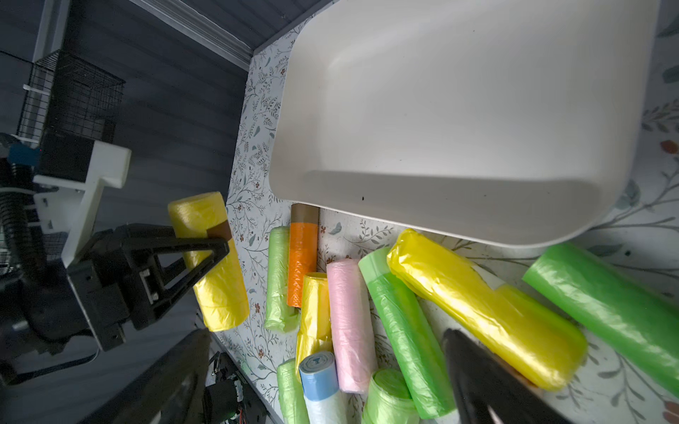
Q: Which direction and how far sideways to align the fingertips with the yellow roll at column 527, row 334, in inches? Number only. Use signs: + is right.
A: 5.5
Q: Which of the pale pink roll at column 350, row 306 and the blue-and-white roll at column 324, row 398 is closer to the fingertips of the robot arm?
A: pale pink roll
Q: What is the projected distance from the fingertips to the yellow roll at column 527, row 334 along the approach direction, in inches? Number only.
A: 2.1
